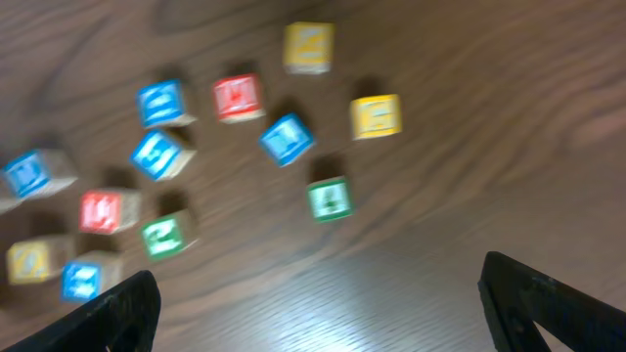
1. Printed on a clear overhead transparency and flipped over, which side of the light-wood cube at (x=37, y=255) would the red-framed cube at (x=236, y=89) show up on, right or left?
left
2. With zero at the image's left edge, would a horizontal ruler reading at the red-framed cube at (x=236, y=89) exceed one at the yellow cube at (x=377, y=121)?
no
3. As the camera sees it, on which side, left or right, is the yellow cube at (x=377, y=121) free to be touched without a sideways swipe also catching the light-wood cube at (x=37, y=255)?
right
